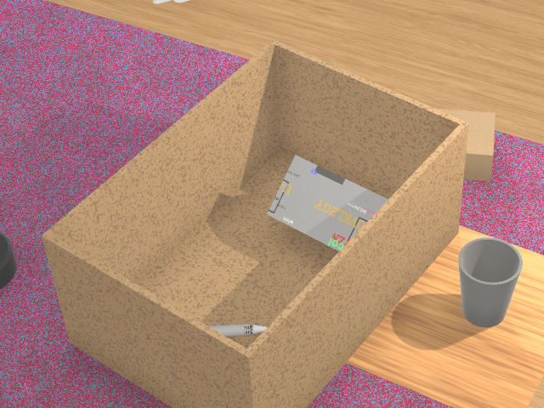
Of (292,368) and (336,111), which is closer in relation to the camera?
(292,368)

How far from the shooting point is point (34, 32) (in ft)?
5.54

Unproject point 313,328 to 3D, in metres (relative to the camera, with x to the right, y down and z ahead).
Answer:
(0.040, 0.120, 1.142)

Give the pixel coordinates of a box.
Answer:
[323, 204]

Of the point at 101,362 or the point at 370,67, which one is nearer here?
the point at 101,362

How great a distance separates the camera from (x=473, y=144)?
1417 millimetres

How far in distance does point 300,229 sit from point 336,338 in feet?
0.54

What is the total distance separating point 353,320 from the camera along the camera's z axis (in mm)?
1218

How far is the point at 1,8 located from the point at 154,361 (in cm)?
76.2

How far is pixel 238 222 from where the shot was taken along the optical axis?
1.40 metres

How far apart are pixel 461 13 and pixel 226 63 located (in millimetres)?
1635

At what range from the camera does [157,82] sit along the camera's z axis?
1598 mm

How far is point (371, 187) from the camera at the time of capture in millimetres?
1415

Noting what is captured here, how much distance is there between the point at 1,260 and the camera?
1.33 metres

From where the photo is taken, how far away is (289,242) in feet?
4.51

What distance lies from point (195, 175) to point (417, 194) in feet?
0.88

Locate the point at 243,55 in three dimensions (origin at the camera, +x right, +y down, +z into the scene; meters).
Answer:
(-0.073, -0.381, 3.038)
